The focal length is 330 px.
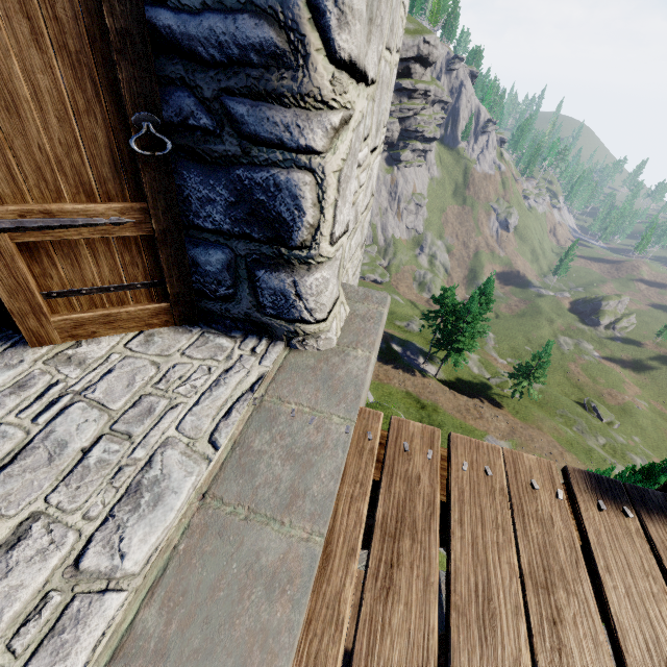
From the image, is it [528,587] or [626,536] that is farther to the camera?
[626,536]

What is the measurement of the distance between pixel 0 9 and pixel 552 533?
2.72 m

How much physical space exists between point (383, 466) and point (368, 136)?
2762mm

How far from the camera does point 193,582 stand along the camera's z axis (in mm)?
1086

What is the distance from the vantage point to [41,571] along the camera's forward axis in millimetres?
1042

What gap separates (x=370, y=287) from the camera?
6819cm

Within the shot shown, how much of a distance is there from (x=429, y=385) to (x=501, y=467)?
42712 millimetres

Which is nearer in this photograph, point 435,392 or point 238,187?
point 238,187

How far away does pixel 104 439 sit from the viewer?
141 cm

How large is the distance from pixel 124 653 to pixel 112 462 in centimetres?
63

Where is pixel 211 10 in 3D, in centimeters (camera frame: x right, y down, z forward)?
(-42, -111, 115)

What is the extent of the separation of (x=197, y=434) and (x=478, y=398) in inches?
1929

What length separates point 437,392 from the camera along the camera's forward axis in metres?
41.8

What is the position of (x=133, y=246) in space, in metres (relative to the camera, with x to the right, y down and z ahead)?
(-1.00, -0.44, 1.67)

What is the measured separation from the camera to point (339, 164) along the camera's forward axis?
55.4 inches

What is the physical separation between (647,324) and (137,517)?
105967 millimetres

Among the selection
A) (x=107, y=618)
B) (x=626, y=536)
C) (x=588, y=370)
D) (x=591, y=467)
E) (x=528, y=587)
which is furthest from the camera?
(x=588, y=370)

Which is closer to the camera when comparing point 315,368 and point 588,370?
point 315,368

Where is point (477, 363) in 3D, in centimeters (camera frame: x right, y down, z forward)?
(2398, 493, 5541)

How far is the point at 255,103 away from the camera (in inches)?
50.3

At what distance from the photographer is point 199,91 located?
1.30 metres

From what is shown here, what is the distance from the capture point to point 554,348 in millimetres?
65750

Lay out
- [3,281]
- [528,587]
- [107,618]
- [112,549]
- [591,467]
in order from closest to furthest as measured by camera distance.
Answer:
[107,618]
[112,549]
[528,587]
[3,281]
[591,467]
